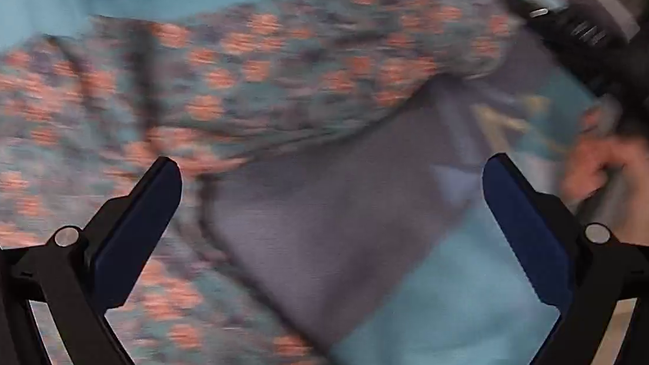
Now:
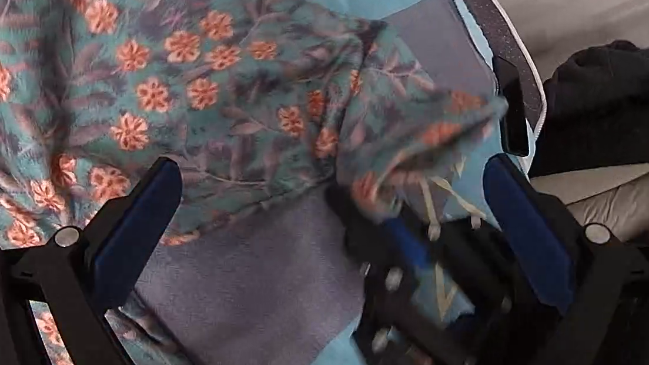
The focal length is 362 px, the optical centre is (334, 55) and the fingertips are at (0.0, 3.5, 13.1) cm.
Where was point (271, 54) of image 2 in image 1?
[312, 34]
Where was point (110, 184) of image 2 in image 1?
[190, 141]
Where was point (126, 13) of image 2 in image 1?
[192, 29]
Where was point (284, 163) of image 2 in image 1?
[335, 114]
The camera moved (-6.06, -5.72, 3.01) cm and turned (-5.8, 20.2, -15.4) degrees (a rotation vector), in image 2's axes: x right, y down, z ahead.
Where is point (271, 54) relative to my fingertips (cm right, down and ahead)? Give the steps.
Same point in image 1: (312, 34)
Lens distortion: small
Without the rotation = (312, 34) rotated by (5.8, -20.2, 15.4) degrees = (188, -30)
Disparity in y = -30 - 54 = -84 px
Pixels from centre = -30 - 55 = -85 px
Depth = (focal length × move down - pixels from centre × move ahead) / disparity = (362 × (-5.72) - (-85) × 3.01) / (-84) = (-2070.64 - (-255.85)) / (-84) = -1814.79 / (-84) = 21.6 cm
Right of the camera = (x - centre x) × depth / focal length = (271 - 334) × 21.6 / 362 = -3.8 cm
Down from the camera = (y - centre y) × depth / focal length = (54 - 55) × 21.6 / 362 = -0.1 cm
From the fingertips = (right, down, depth) - fingertips = (-3.8, -0.1, 21.6) - (0.0, 3.5, 13.1) = (-3.8, -3.6, 8.5) cm
Between the fingers? no
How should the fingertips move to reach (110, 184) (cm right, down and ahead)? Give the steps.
Same point in image 1: (190, 141)
Lens distortion: too large to triangulate
Depth by eye ≈ 12.1 cm
Right of the camera ≈ -9.2 cm
Down from the camera ≈ 5.3 cm
From the fingertips = (right, down, depth) - fingertips = (-9.2, 5.3, 12.1) - (0.0, 3.5, 13.1) = (-9.2, 1.8, -1.0) cm
Between the fingers? no
